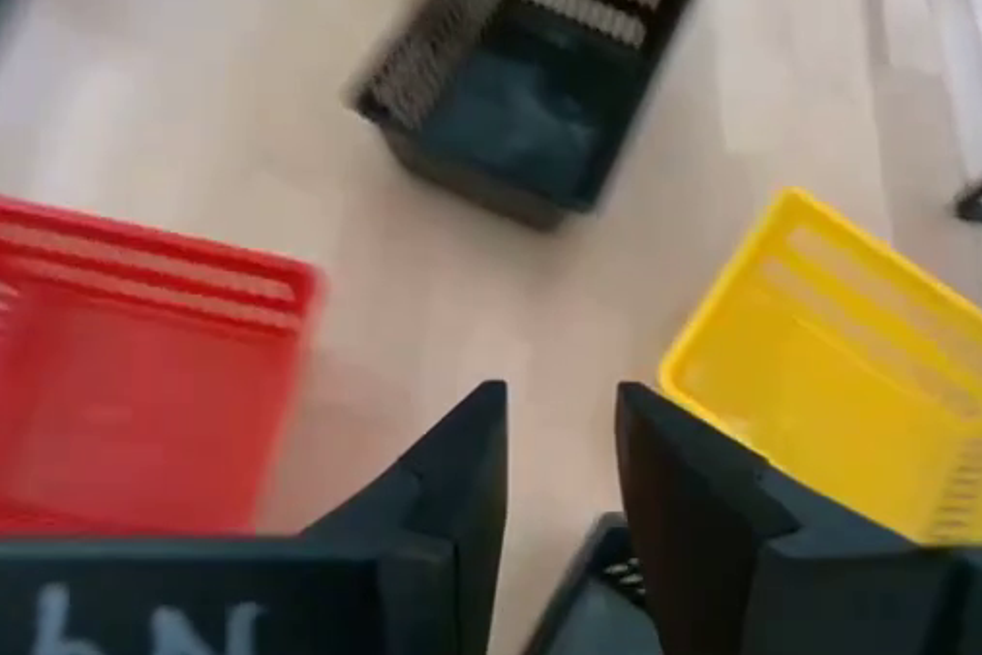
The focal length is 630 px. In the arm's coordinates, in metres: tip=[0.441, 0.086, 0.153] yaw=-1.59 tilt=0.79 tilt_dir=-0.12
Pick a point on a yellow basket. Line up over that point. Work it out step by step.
Yellow basket: pixel (891, 396)
Spot straight below the gripper: (488, 528)
Gap right in the picture ≈ 0.194 m
Gap up in the picture ≈ 0.064 m
Picture right, in the arm's axes = (cos(yaw), sin(yaw)) = (cos(-1.59), sin(-1.59)) = (-0.019, -1.000)
Picture up, in the arm's axes = (-sin(yaw), cos(yaw)) = (1.000, -0.019)
Move = gap right * picture right + gap up * picture up = 0.194 * (-0.019, -1.000) + 0.064 * (1.000, -0.019) = (0.060, -0.195) m
Target = tip + move = (0.441, 0.086) + (0.060, -0.195) = (0.501, -0.109) m
Distance to move = sqrt(0.060^2 + (-0.195)^2) = 0.204 m
Lined up already (within 0.02 m)? 0.204 >= 0.02, so no
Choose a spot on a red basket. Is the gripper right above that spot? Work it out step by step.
Red basket: pixel (80, 374)
Spot straight below the gripper: (488, 528)
Gap right in the picture ≈ -0.169 m
Gap up in the picture ≈ 0.056 m
Picture right, in the arm's axes = (cos(yaw), sin(yaw)) = (cos(-1.59), sin(-1.59)) = (-0.019, -1.000)
Picture up, in the arm's axes = (-sin(yaw), cos(yaw)) = (1.000, -0.019)
Move = gap right * picture right + gap up * picture up = -0.169 * (-0.019, -1.000) + 0.056 * (1.000, -0.019) = (0.059, 0.168) m
Target = tip + move = (0.441, 0.086) + (0.059, 0.168) = (0.500, 0.254) m
Distance to move = sqrt(0.059^2 + 0.168^2) = 0.178 m
Lined up (within 0.02 m)? 0.178 >= 0.02, so no
